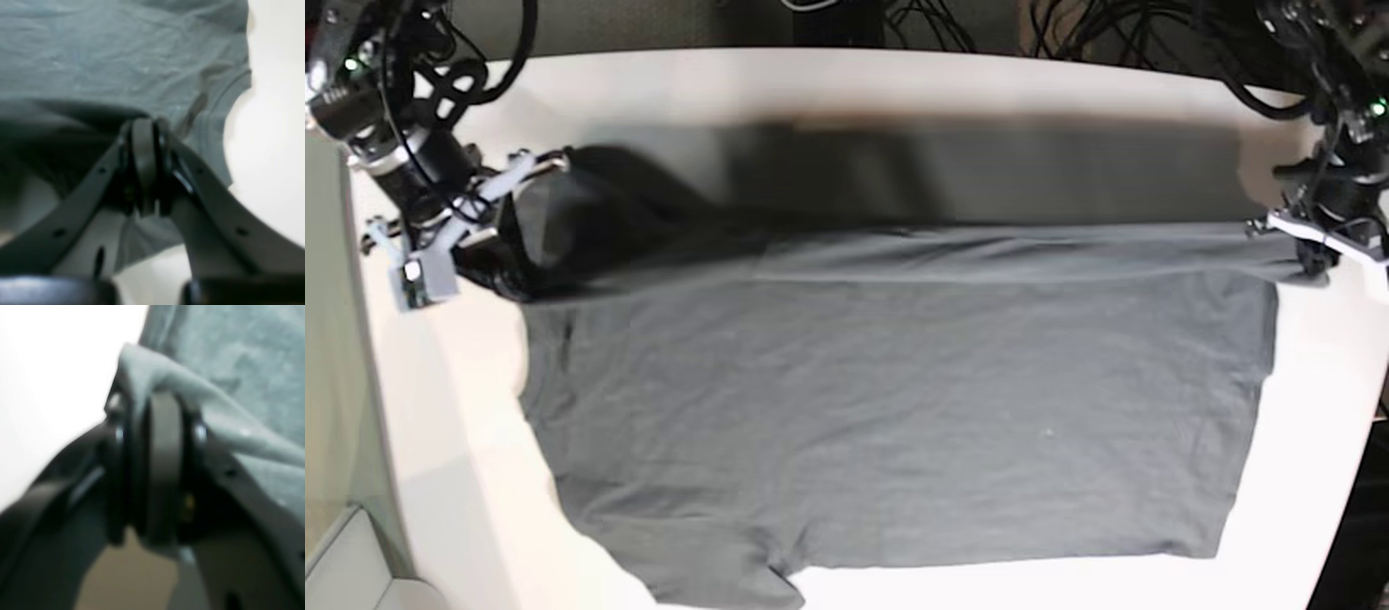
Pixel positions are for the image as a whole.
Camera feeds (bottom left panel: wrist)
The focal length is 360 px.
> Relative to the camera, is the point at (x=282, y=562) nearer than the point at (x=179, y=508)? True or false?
True
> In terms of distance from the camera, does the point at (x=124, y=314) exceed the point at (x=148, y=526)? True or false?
True
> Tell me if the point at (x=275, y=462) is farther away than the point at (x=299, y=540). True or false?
True
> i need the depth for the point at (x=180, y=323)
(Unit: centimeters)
22.5 centimeters
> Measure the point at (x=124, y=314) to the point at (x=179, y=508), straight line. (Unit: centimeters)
16.4 centimeters
